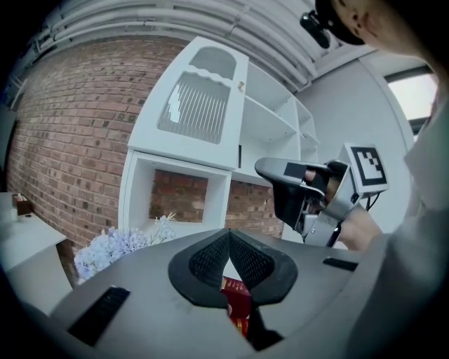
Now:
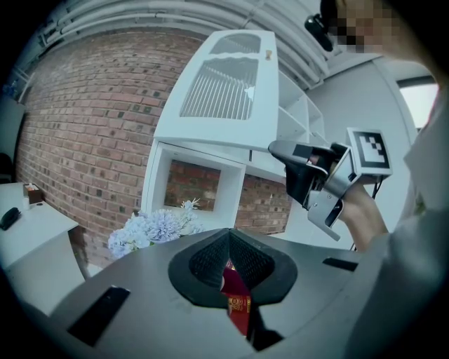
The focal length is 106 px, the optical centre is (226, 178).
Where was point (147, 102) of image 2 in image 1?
[132, 110]
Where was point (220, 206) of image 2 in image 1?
[208, 217]
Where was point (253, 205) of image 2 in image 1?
[246, 213]
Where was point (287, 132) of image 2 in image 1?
[276, 134]
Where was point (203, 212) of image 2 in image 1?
[190, 224]
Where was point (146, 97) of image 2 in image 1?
[131, 106]
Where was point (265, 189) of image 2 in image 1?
[258, 195]
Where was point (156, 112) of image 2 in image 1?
hidden
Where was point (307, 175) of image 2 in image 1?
moved
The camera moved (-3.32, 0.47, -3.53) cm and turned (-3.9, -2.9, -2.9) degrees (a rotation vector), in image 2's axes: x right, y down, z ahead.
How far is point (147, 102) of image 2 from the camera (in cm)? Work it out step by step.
Match in image 1: (132, 110)
Lens distortion: too large to triangulate
Estimated depth ≈ 44.9 cm
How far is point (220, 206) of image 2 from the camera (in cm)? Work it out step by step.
Match in image 1: (208, 217)
Lens distortion: small
With the camera's turn undone = (208, 217) rotated by (3.9, 2.9, 2.9) degrees = (212, 208)
Parallax in x = 212 - 220 = -8 px, too small to triangulate
Estimated depth ≈ 46.3 cm
